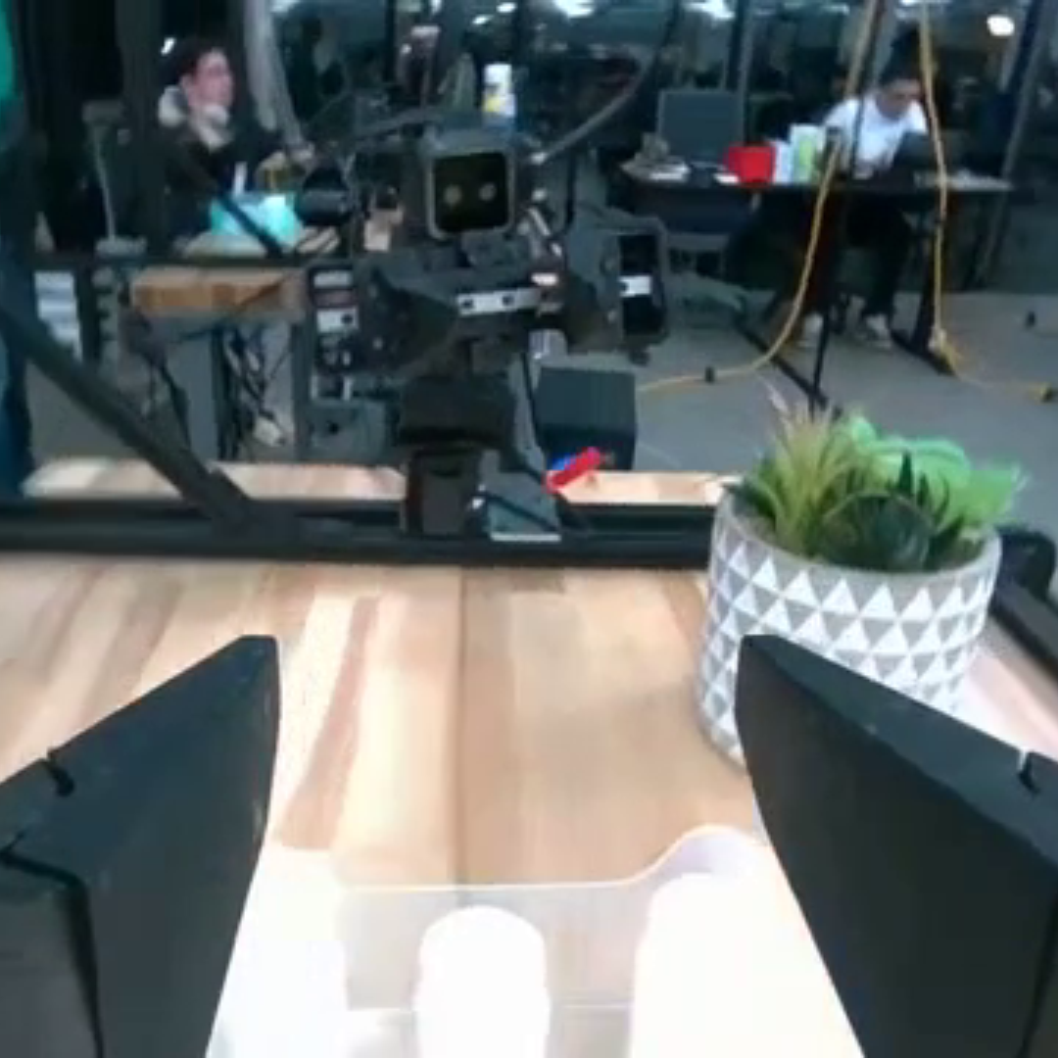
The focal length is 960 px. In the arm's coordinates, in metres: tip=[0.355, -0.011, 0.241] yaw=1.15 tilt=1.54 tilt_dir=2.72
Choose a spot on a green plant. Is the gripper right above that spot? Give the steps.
Green plant: at (874, 501)
Going straight down, the gripper lands: below the picture
Gap right in the picture ≈ 0.184 m
Gap up in the picture ≈ 0.302 m
Picture right, in the arm's axes = (cos(yaw), sin(yaw)) = (cos(1.15), sin(1.15)) = (0.408, 0.913)
Picture up, in the arm's axes = (-sin(yaw), cos(yaw)) = (-0.913, 0.408)
Move = gap right × picture right + gap up × picture up = 0.184 × (0.408, 0.913) + 0.302 × (-0.913, 0.408) = (-0.201, 0.291) m
Target = tip + move = (0.355, -0.011) + (-0.201, 0.291) = (0.154, 0.280) m
Distance to move = √((-0.201)² + 0.291²) = 0.354 m
Lined up (within 0.02 m)? 0.354 ≥ 0.02, so no
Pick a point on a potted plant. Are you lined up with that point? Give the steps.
Potted plant: at (853, 559)
Going straight down, the gripper lands: below the picture
Gap right in the picture ≈ 0.178 m
Gap up in the picture ≈ 0.301 m
Picture right, in the arm's axes = (cos(yaw), sin(yaw)) = (cos(1.15), sin(1.15)) = (0.408, 0.913)
Picture up, in the arm's axes = (-sin(yaw), cos(yaw)) = (-0.913, 0.408)
Move = gap right × picture right + gap up × picture up = 0.178 × (0.408, 0.913) + 0.301 × (-0.913, 0.408) = (-0.202, 0.285) m
Target = tip + move = (0.355, -0.011) + (-0.202, 0.285) = (0.153, 0.274) m
Distance to move = √((-0.202)² + 0.285²) = 0.349 m
Lined up (within 0.02 m)? 0.349 ≥ 0.02, so no
